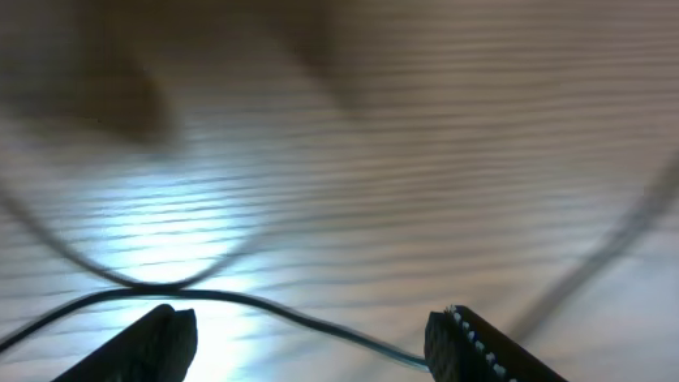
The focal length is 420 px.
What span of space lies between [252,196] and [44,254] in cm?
6.6

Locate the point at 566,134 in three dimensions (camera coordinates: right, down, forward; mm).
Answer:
(97, -24, 186)

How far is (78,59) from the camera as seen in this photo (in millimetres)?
110

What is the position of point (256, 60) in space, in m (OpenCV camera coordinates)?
(-0.026, -0.040, 0.127)

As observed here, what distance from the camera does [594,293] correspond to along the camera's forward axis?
0.237m

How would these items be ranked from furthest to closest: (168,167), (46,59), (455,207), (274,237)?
(455,207) → (274,237) → (168,167) → (46,59)

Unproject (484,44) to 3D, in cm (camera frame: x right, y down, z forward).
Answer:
(5.2, -5.3, 15.5)

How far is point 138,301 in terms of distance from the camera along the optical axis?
14.2 cm

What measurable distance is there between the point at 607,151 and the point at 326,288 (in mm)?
143

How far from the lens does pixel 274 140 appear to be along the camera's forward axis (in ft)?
0.456

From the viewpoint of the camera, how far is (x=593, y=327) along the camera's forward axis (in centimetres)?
24.8

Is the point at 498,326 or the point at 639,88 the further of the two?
the point at 498,326

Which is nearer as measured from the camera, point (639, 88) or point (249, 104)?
point (249, 104)

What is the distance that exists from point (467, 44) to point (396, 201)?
6.2cm

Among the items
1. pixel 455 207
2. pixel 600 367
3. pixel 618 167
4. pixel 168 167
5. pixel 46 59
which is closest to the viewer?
pixel 46 59

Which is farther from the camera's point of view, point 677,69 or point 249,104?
point 677,69

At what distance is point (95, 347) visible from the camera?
0.142 metres

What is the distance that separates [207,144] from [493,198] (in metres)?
0.121

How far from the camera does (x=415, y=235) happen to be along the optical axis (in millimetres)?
176

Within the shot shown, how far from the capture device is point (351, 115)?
0.146 metres

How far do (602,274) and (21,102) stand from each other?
266 mm

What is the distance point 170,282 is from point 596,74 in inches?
7.36

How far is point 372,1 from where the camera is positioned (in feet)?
0.440
